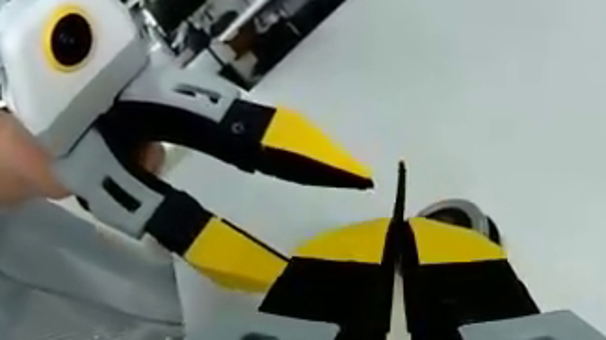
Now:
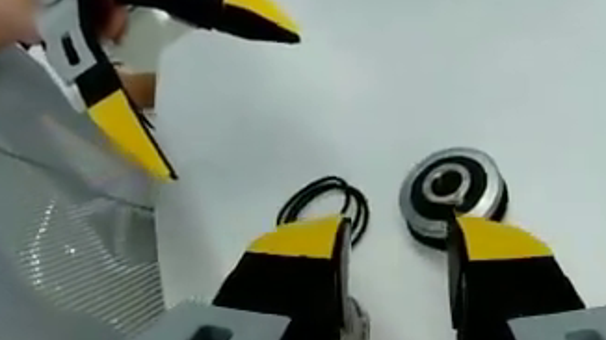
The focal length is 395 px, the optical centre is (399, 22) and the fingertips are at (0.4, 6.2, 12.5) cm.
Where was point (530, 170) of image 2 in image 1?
[521, 203]
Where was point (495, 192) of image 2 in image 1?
[481, 231]
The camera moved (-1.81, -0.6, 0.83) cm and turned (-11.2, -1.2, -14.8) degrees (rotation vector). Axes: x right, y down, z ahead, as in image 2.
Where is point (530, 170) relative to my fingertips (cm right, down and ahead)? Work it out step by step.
Same point in image 1: (521, 203)
Lens distortion: too large to triangulate
Depth by eye ~ 15.7 cm
Right of the camera ~ 5.7 cm
Down from the camera ~ 6.5 cm
Offset = (right, down, depth) - fingertips = (5.7, 6.5, 15.7) - (0.4, 6.2, 12.5) = (5.3, 0.3, 3.2) cm
Between the fingers? no
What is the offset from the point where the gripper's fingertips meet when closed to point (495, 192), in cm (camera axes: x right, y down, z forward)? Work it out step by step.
Same point in image 1: (481, 231)
Lens distortion: too large to triangulate
Depth by eye ~ 13.5 cm
Right of the camera ~ 3.6 cm
Down from the camera ~ 6.4 cm
Offset = (right, down, depth) - fingertips = (3.6, 6.4, 13.5) - (0.4, 6.2, 12.5) = (3.2, 0.2, 1.0) cm
Between the fingers? maybe
